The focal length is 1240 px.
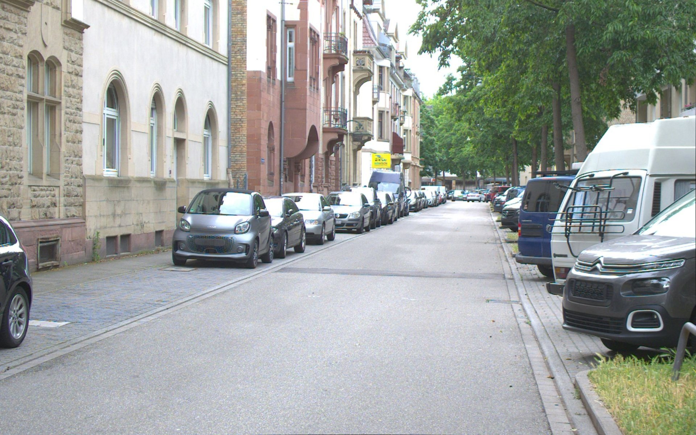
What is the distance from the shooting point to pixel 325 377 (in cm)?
1089

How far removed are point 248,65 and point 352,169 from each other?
78.4ft

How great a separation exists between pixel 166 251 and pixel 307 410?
2001cm

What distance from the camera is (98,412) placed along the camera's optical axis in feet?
29.6

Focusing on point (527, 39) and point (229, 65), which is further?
point (229, 65)

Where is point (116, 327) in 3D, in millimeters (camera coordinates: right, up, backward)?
(-2683, -1325, -14517)

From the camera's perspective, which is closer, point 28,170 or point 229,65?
point 28,170

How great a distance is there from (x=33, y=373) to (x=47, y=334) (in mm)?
2696

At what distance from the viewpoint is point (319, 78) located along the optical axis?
156 ft

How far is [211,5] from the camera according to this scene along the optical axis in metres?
33.7

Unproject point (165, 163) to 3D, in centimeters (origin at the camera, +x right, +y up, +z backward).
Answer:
(-434, 118, -2999)

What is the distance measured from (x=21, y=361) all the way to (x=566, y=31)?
2303cm

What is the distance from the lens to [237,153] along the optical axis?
3737 cm

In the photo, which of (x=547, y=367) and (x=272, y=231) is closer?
(x=547, y=367)

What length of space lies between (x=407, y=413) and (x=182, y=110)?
22254 millimetres

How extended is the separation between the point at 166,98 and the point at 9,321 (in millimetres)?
18213

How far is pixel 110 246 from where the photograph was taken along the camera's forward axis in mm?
24423

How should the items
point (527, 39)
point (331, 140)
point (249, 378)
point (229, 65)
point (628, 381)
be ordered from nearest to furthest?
point (628, 381), point (249, 378), point (527, 39), point (229, 65), point (331, 140)

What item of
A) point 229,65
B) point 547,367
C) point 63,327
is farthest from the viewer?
point 229,65

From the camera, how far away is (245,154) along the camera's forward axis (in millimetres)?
43258

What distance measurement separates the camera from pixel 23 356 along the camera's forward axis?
39.2ft

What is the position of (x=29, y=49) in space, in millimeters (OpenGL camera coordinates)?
(-5210, 2677, -20437)

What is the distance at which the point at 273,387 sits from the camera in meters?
10.3
